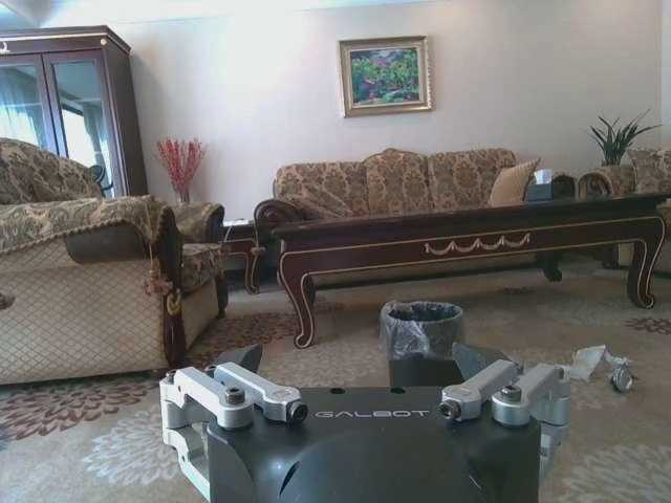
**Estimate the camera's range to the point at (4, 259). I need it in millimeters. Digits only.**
1301

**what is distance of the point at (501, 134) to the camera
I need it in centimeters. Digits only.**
381.3

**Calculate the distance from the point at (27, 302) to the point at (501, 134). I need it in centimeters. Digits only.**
375.2

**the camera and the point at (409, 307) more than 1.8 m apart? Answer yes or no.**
No

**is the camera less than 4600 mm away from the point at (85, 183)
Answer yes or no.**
Yes

